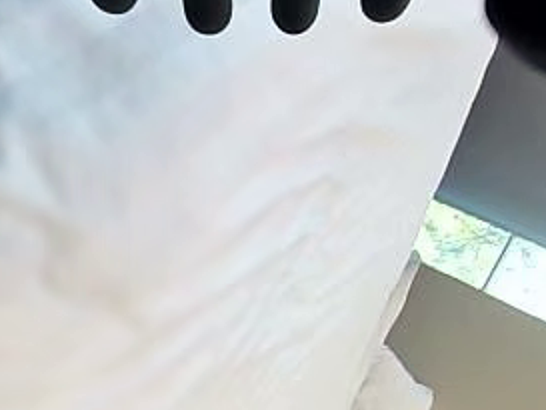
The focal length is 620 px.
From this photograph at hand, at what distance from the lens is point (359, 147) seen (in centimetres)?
48.7

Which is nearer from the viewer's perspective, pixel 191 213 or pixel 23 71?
pixel 23 71

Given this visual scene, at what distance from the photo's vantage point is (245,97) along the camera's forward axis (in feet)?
1.074

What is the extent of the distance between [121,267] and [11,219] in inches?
2.48

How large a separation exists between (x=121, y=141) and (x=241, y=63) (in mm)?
83

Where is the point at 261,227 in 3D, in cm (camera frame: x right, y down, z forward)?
(-0.7, 1.4, 39.8)

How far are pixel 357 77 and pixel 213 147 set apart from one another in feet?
0.509

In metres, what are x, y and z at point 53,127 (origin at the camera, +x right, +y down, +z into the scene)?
(-0.086, -0.031, 0.246)

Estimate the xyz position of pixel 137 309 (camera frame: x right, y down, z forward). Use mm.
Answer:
(-67, 51, 318)

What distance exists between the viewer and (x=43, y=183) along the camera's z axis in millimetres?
247

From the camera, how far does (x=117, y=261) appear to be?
28.8 cm

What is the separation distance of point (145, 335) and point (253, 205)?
0.313 feet

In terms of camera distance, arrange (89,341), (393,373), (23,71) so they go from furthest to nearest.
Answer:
(393,373) → (89,341) → (23,71)

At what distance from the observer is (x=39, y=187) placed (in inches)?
9.67

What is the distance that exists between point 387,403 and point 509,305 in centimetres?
40.0

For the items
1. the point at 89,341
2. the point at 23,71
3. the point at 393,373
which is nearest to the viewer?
the point at 23,71

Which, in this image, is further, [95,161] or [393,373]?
[393,373]

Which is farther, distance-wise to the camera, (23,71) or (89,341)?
(89,341)

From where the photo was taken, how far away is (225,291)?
1.294 feet

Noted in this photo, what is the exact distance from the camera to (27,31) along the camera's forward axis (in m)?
0.244

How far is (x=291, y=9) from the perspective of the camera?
16.7 cm

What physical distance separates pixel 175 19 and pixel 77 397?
18.7 cm

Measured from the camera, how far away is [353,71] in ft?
1.379
